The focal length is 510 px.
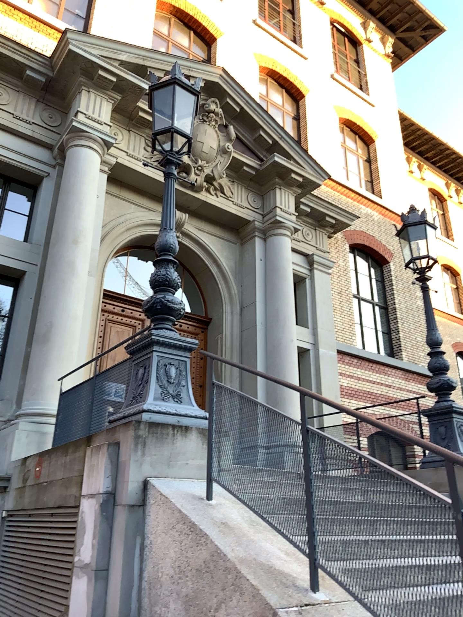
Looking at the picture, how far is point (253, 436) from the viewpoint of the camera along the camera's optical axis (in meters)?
3.20

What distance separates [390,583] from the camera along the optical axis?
6.80ft

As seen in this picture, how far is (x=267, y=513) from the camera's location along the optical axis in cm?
295

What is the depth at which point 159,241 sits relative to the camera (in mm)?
4777

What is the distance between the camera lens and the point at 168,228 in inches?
191

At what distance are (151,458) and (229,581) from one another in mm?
1212

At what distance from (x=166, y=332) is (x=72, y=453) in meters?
1.22

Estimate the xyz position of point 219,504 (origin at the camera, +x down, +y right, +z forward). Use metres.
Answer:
(1.31, -0.07, 3.32)

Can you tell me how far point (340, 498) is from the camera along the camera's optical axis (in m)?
2.44

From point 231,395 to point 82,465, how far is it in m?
1.29

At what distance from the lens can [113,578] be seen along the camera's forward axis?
3.29 m

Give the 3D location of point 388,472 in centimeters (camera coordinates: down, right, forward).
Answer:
(73, 67, 218)

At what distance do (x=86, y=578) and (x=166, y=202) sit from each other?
316cm

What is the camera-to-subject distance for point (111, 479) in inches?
140

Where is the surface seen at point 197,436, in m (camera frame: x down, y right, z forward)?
(1.02, -0.25, 3.89)

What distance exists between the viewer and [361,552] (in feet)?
7.36

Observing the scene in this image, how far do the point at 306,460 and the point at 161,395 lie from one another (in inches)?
64.4
